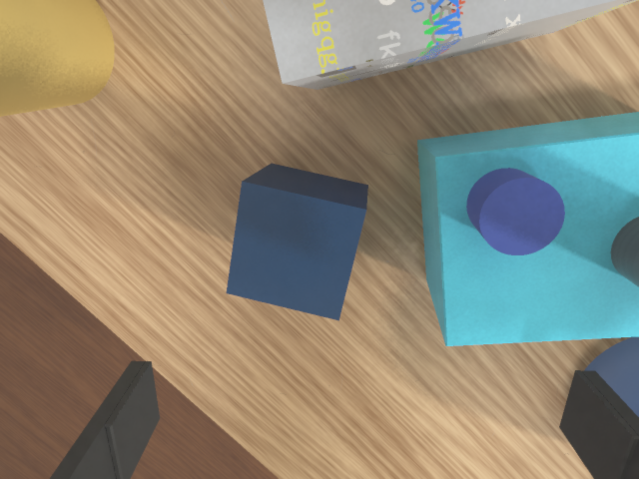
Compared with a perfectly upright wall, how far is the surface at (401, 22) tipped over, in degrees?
90
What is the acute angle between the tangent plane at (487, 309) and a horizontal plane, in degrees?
0
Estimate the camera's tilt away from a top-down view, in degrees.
20
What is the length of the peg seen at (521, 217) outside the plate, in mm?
15
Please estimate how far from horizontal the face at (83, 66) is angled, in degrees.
85
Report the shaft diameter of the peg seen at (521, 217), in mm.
20
